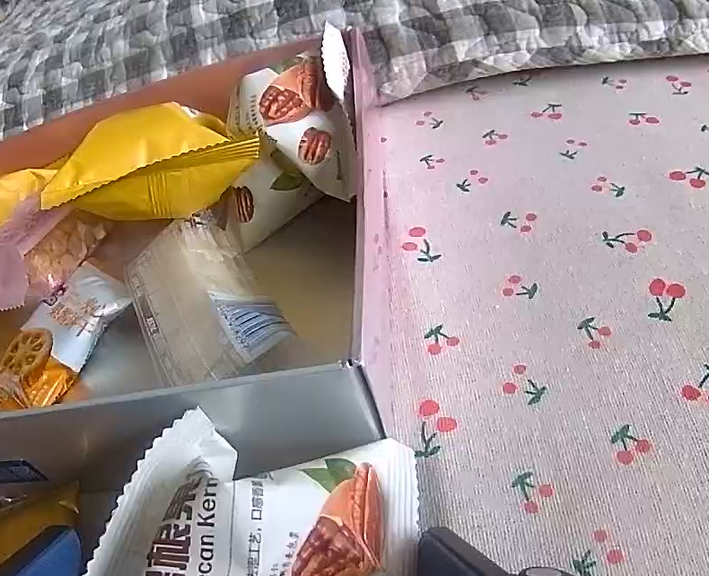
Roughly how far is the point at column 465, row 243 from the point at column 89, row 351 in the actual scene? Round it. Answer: About 14 centimetres.
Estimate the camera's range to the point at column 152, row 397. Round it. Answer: It's roughly 16 centimetres from the lens.
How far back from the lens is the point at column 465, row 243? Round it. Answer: Close to 24 centimetres.
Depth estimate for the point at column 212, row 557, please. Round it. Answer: The point at column 212, row 557 sits about 12 centimetres away.
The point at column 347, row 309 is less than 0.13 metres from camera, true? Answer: no
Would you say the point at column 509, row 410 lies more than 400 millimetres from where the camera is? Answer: no
